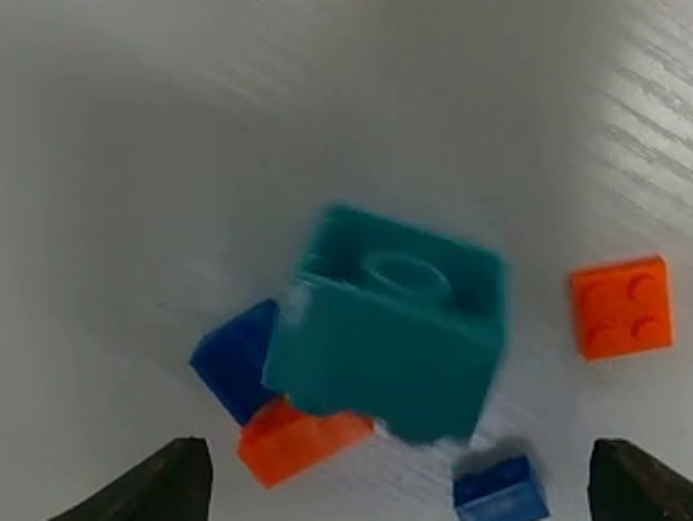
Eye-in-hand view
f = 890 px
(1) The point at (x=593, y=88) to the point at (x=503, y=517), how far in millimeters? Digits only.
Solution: 79
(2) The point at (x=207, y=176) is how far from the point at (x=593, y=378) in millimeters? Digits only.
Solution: 76
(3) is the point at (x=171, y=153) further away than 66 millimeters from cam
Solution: Yes
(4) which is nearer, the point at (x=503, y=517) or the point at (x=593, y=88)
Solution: point at (x=593, y=88)
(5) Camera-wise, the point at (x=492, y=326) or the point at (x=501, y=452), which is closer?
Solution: point at (x=492, y=326)
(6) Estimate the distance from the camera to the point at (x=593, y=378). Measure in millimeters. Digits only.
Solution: 156
